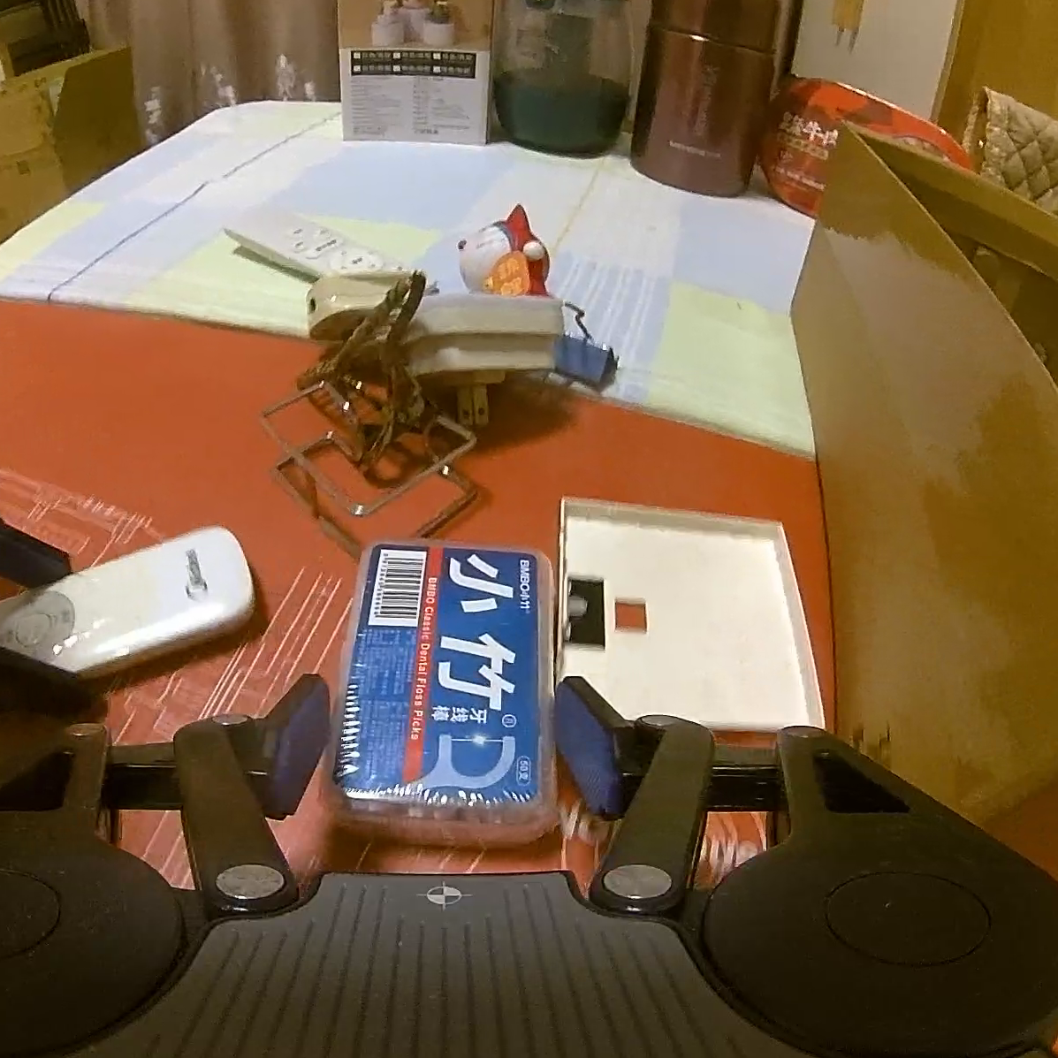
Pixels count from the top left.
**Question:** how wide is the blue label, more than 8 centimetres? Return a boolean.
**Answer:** False

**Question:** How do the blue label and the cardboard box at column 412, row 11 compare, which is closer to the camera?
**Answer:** The blue label.

